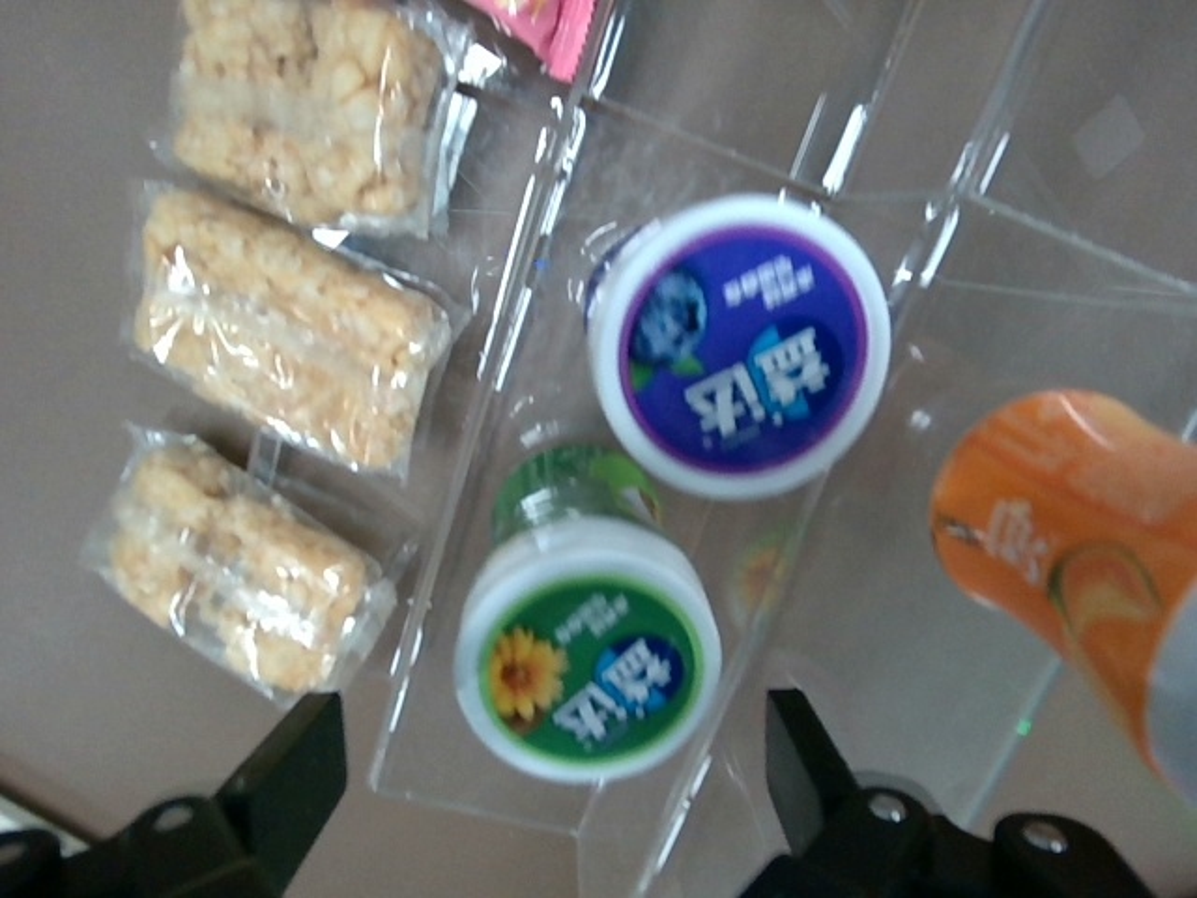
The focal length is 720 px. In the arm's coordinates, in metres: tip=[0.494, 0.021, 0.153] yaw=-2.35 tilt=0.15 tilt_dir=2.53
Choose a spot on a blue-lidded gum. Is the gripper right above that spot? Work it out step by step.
Blue-lidded gum: at (739, 345)
Where the gripper would land: (561, 697)
Gap right in the picture: about 0.034 m
Gap up in the picture: about 0.076 m
Picture right, in the arm's axes = (cos(yaw), sin(yaw)) = (cos(-2.35), sin(-2.35)) = (-0.703, -0.711)
Picture up, in the arm's axes = (-sin(yaw), cos(yaw)) = (0.711, -0.703)
Move = gap right * picture right + gap up * picture up = 0.034 * (-0.703, -0.711) + 0.076 * (0.711, -0.703) = (0.030, -0.078) m
Target = tip + move = (0.494, 0.021) + (0.030, -0.078) = (0.524, -0.057) m
Length of the move = sqrt(0.030^2 + (-0.078)^2) = 0.084 m
Lined up (within 0.02 m)? 0.084 >= 0.02, so no
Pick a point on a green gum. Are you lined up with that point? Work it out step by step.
Green gum: at (586, 646)
Where the gripper would land: (561, 697)
Gap right in the picture: about 0.006 m
Gap up in the picture: about 0.018 m
Picture right, in the arm's axes = (cos(yaw), sin(yaw)) = (cos(-2.35), sin(-2.35)) = (-0.703, -0.711)
Picture up, in the arm's axes = (-sin(yaw), cos(yaw)) = (0.711, -0.703)
Move = gap right * picture right + gap up * picture up = 0.006 * (-0.703, -0.711) + 0.018 * (0.711, -0.703) = (0.009, -0.017) m
Target = tip + move = (0.494, 0.021) + (0.009, -0.017) = (0.503, 0.004) m
Length of the move = sqrt(0.009^2 + (-0.017)^2) = 0.019 m
Lined up (within 0.02 m)? 0.019 < 0.02, so yes
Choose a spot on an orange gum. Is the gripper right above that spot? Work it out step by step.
Orange gum: at (1067, 560)
Where the gripper would land: (561, 697)
Gap right in the picture: about 0.087 m
Gap up in the picture: about 0.042 m
Picture right, in the arm's axes = (cos(yaw), sin(yaw)) = (cos(-2.35), sin(-2.35)) = (-0.703, -0.711)
Picture up, in the arm's axes = (-sin(yaw), cos(yaw)) = (0.711, -0.703)
Move = gap right * picture right + gap up * picture up = 0.087 * (-0.703, -0.711) + 0.042 * (0.711, -0.703) = (-0.031, -0.091) m
Target = tip + move = (0.494, 0.021) + (-0.031, -0.091) = (0.463, -0.070) m
Length of the move = sqrt((-0.031)^2 + (-0.091)^2) = 0.096 m
Lined up (within 0.02 m)? 0.096 >= 0.02, so no
